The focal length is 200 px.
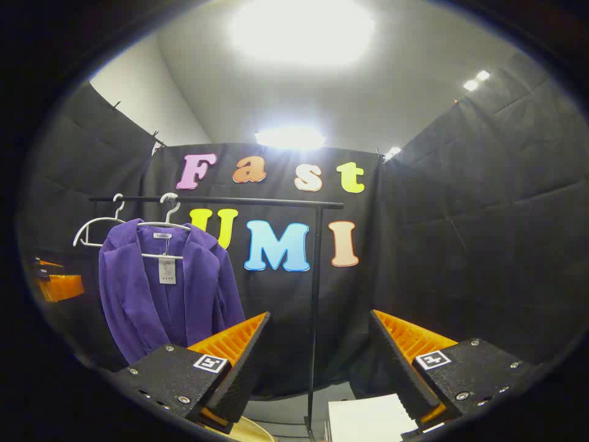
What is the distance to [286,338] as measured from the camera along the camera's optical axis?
0.861 metres

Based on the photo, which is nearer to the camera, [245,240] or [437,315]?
[437,315]

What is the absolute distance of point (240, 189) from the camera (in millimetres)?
1215

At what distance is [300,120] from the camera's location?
2.563m

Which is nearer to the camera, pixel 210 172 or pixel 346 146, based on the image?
pixel 210 172

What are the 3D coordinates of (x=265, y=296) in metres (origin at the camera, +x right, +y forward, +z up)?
(-0.158, 0.950, -0.445)

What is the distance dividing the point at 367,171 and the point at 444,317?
1.158 m

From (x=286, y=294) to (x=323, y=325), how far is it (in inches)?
11.44

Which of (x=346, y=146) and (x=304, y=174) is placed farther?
(x=346, y=146)

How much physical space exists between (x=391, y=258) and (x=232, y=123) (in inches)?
117.05

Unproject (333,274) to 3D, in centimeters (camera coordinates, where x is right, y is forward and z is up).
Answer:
(21.0, 102.8, -33.7)

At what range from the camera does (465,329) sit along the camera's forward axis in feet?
1.284

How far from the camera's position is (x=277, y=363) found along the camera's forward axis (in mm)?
791

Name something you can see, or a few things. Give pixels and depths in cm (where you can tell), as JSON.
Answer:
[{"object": "jacket", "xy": [162, 288], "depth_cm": 42.1}, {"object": "white sheet", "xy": [367, 417]}]

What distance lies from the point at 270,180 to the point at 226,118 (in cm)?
208.9

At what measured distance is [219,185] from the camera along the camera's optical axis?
122.4 cm

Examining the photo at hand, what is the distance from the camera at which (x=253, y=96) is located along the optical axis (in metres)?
2.019

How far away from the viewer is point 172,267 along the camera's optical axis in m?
0.454
